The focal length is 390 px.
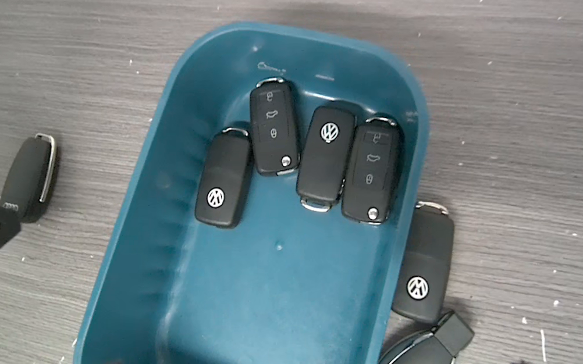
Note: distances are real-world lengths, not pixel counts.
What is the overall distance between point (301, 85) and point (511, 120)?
14.9 cm

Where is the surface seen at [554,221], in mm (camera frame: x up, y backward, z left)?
(-24, -236, -169)

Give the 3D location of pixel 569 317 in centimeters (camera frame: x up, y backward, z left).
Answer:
(-7.7, -22.7, -17.0)

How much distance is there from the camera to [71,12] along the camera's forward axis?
387 millimetres

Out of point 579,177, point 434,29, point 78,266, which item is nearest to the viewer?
point 579,177

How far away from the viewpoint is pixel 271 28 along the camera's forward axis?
242 mm

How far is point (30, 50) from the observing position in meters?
0.395

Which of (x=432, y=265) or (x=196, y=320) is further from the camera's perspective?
(x=196, y=320)

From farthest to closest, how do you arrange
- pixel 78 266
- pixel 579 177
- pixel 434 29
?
pixel 78 266
pixel 434 29
pixel 579 177

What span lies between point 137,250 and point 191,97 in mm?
98

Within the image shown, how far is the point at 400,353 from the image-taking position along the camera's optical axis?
0.241m

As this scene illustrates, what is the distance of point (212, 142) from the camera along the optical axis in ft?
0.958

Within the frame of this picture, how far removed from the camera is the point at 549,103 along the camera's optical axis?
247 mm

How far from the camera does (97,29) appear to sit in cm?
37.4

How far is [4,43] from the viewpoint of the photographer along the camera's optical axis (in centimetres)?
40.7

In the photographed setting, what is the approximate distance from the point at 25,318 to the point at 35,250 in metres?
0.051

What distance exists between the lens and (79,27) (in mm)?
381

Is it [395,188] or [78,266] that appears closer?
[395,188]

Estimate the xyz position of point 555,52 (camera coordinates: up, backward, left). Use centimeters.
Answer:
(8.4, -25.1, -18.4)

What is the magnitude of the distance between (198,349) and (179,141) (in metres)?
0.138

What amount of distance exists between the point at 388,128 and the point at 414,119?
43 mm

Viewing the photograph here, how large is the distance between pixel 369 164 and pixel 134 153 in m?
0.201

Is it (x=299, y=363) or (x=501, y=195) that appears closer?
(x=501, y=195)
